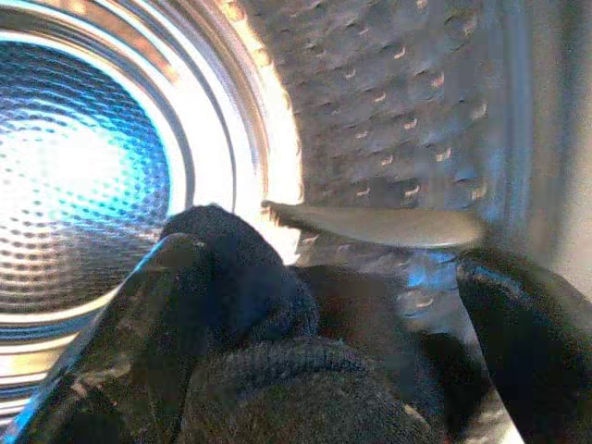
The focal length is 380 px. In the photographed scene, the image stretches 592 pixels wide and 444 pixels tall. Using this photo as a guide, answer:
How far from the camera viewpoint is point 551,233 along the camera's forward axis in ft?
0.625

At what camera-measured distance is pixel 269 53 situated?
454 mm

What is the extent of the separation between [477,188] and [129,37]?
1.415 feet

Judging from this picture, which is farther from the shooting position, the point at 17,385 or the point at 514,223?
the point at 17,385

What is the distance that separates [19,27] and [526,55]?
489mm

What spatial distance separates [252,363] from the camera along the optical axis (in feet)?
0.255

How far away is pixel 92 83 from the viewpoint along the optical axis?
45.6 cm

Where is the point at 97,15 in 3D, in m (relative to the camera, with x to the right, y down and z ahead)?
(-0.233, -0.238, 0.432)

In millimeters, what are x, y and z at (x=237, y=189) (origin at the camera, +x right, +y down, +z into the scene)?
(-87, -46, 532)

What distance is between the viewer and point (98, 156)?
1.545 ft

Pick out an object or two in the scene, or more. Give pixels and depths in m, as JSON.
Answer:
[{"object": "dark knitted garment", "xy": [277, 371], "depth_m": 0.076}]

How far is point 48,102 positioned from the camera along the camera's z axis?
439mm

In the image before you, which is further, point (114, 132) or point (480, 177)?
point (114, 132)

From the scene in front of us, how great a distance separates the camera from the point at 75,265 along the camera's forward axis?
1.528 feet

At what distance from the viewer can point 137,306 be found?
63 millimetres

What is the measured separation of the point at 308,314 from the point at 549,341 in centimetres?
5.4

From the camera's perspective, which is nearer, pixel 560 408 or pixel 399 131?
pixel 560 408

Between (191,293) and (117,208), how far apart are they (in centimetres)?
46.2
